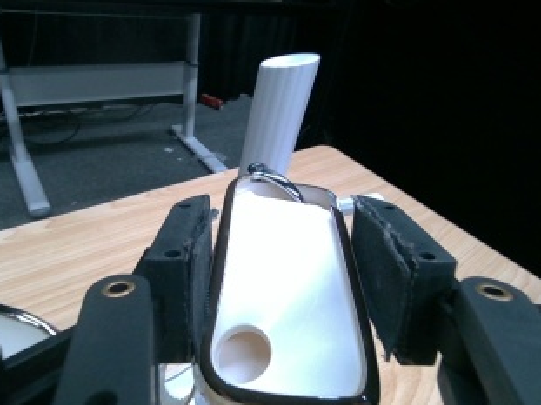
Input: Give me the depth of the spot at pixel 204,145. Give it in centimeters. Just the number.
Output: 182.6
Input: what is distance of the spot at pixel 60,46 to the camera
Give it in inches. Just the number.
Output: 58.7
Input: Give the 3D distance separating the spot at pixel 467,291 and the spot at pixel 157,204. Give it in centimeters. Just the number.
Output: 42.0
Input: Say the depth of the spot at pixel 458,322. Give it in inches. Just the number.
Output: 2.7
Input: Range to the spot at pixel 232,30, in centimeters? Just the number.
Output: 205.8
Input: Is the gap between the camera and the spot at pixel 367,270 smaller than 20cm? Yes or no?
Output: yes
